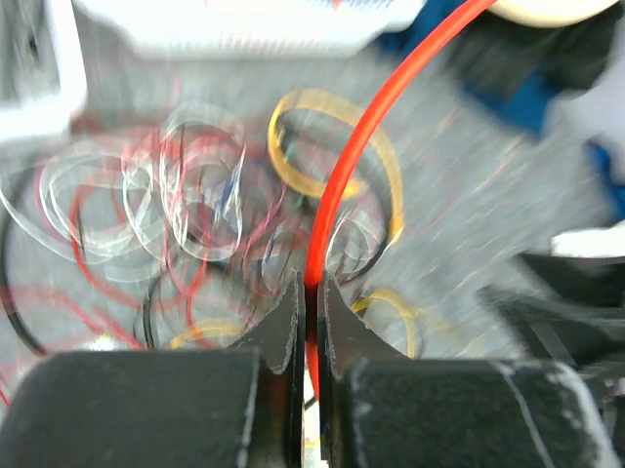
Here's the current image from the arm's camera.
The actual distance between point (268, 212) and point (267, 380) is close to 39 centimeters.
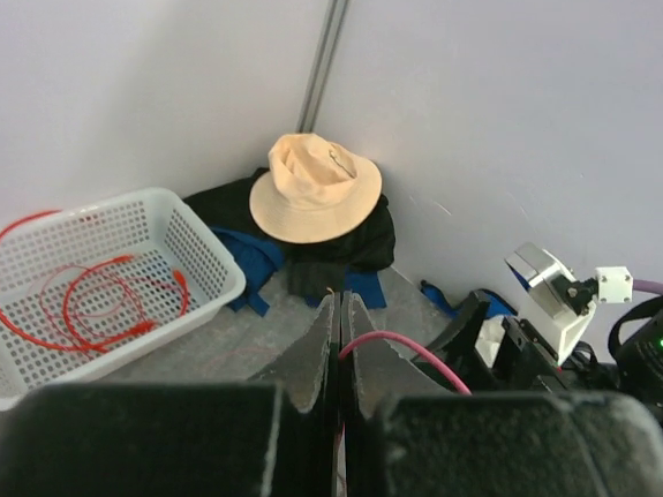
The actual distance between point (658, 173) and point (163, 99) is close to 75 centimeters.
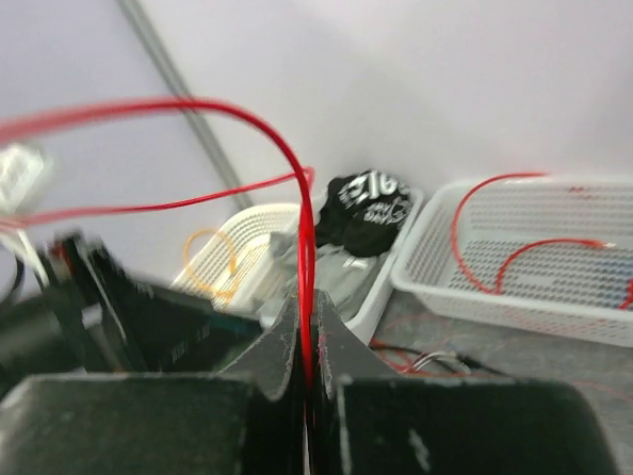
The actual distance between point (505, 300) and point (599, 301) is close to 17 centimeters.
